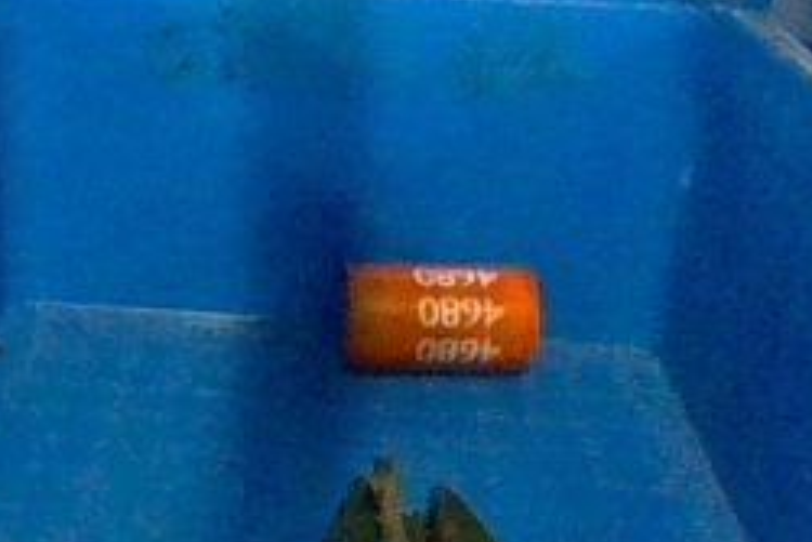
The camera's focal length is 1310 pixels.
Tell me how wide the orange cap at (417, 316) is. Answer in cm.
4.4 cm
If I'm looking through this camera, how far away is the orange cap at (417, 316)? Answer in cm.
52.3 cm
Tell me how long the orange cap at (417, 316) is, end to end. Answer in cm.
7.8 cm
